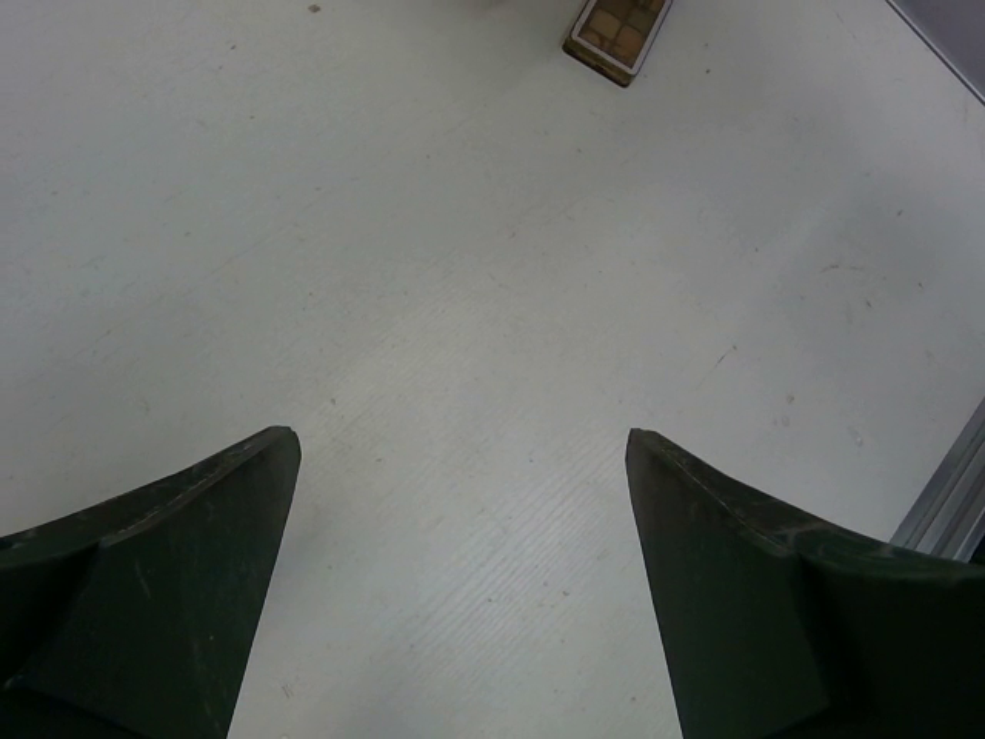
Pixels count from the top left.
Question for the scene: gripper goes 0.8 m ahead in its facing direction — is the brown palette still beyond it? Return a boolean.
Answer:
false
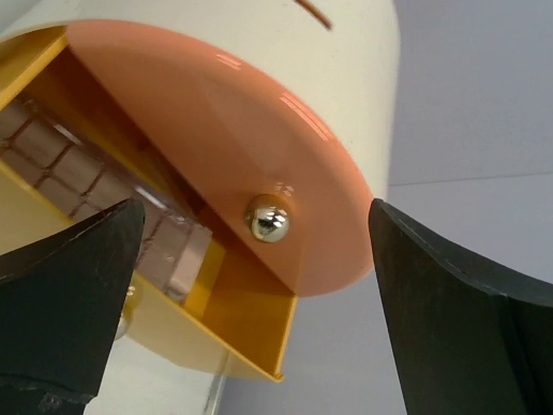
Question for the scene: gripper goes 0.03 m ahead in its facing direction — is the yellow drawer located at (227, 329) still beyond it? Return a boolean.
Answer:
false
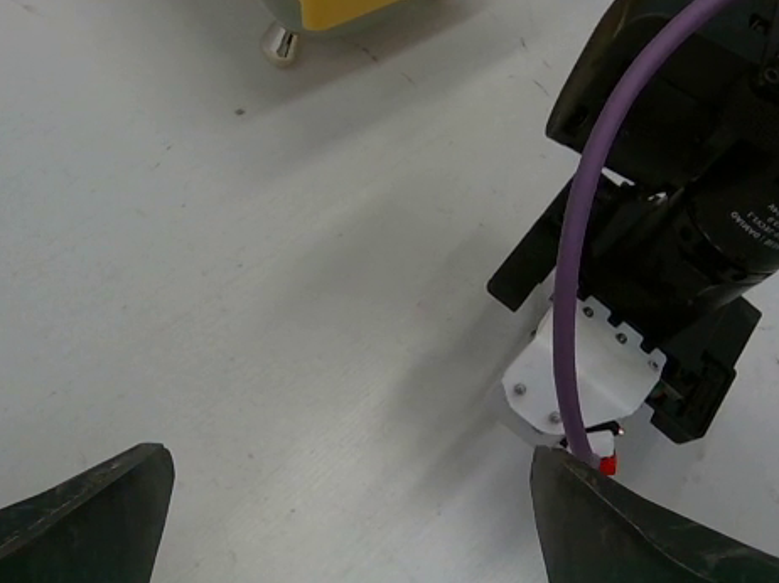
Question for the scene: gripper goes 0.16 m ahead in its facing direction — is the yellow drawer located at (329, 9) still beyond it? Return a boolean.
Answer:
true
